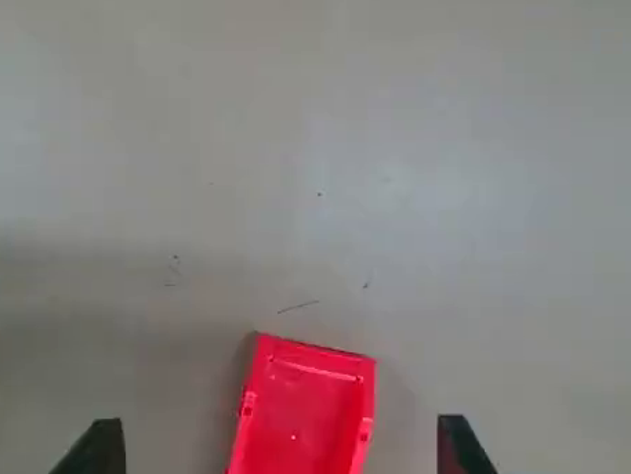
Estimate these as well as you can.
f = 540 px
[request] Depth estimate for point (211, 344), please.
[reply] Point (211, 344) sits about 0.528 metres away.
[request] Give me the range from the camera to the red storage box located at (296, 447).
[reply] It's roughly 0.529 metres from the lens.
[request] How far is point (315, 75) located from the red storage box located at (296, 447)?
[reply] 0.365 metres
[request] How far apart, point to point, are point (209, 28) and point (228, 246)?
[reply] I get 0.213 metres.
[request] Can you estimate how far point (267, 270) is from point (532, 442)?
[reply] It's about 0.317 metres.
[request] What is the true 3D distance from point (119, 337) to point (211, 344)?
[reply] 0.092 metres
